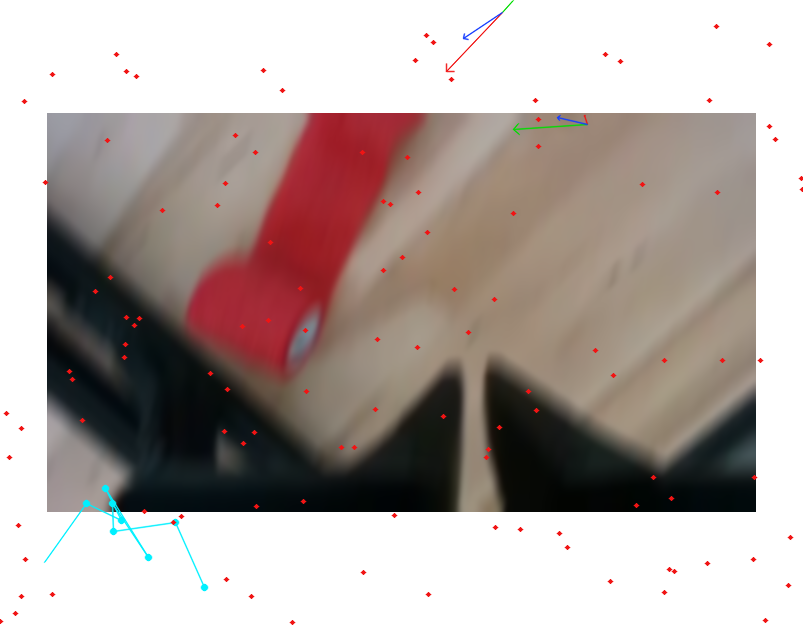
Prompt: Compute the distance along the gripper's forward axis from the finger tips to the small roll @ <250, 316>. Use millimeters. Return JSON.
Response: {"answer_mm": 78}

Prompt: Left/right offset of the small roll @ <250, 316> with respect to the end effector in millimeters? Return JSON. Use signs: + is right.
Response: {"right_mm": -93}

